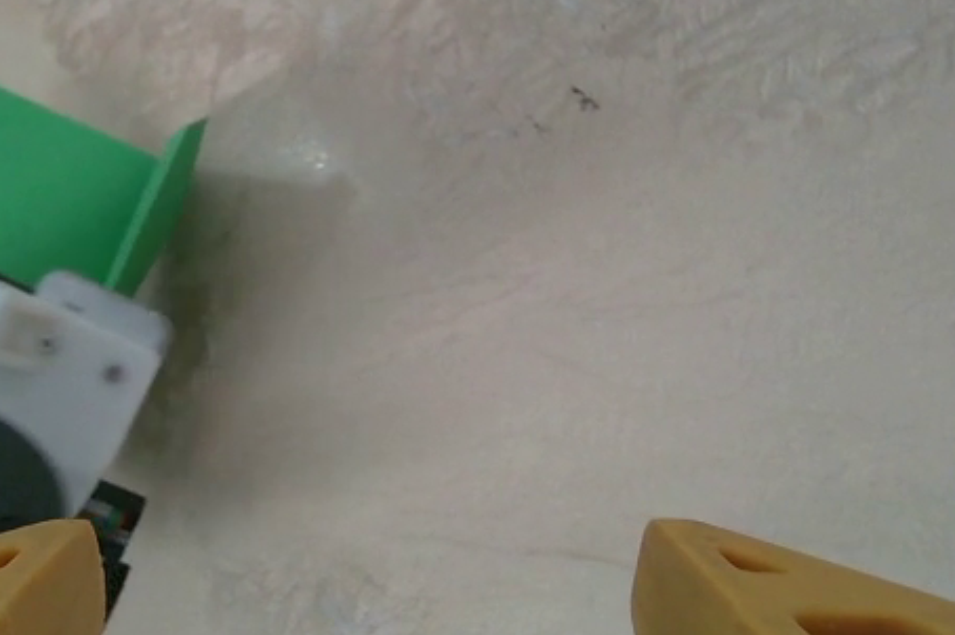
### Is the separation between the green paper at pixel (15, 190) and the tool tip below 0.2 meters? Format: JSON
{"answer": false}

